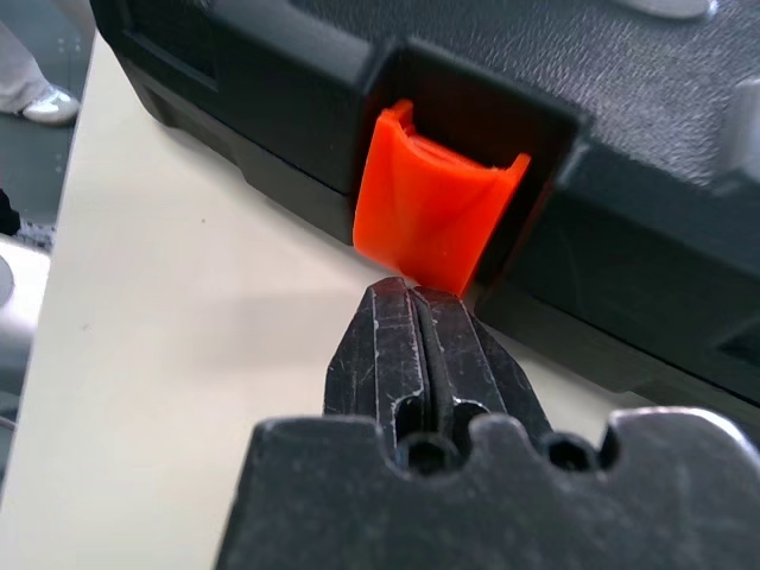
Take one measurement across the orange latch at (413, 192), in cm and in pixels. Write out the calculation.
True size ≈ 2.8 cm
Endpoints: (363, 170), (494, 229)
Apparent size = √((494 − 363)² + (229 − 170)²) = 144 px
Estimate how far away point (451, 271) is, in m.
0.091
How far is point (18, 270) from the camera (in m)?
0.297
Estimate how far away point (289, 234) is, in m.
0.145
